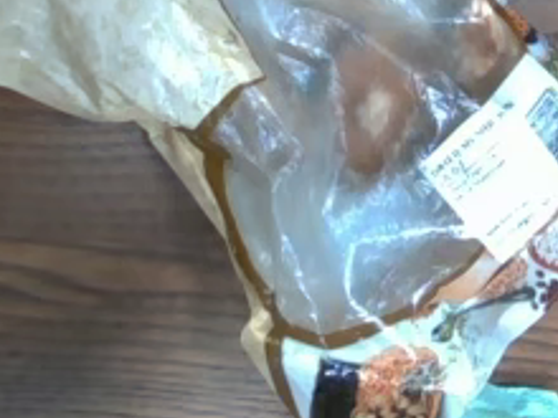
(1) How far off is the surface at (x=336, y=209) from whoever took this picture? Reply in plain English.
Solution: The depth is 9.0 inches.
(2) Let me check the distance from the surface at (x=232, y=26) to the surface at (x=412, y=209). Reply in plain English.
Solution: It's about 2.8 inches.
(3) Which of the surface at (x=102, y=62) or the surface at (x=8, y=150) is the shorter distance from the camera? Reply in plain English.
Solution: Closer: the surface at (x=102, y=62)
